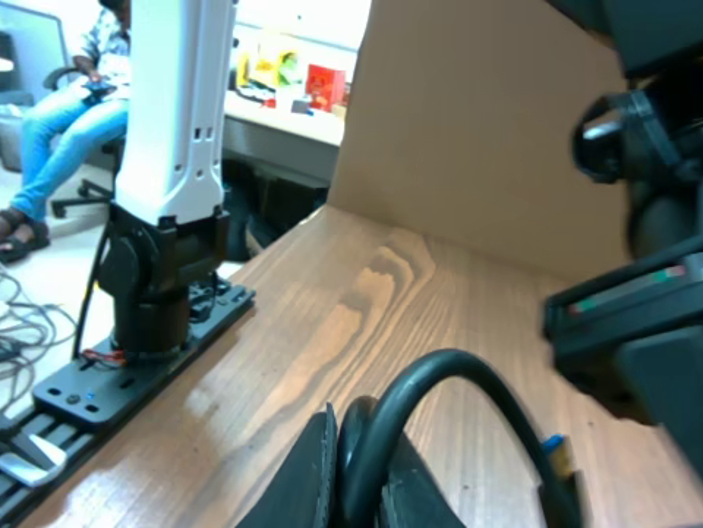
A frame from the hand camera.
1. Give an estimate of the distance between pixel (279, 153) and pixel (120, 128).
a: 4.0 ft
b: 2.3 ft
b: 2.3 ft
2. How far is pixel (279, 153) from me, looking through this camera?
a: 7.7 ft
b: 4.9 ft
a: 7.7 ft
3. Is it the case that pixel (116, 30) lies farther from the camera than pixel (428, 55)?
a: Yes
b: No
a: Yes
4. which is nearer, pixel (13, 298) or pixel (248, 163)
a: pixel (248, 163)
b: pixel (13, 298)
b: pixel (13, 298)
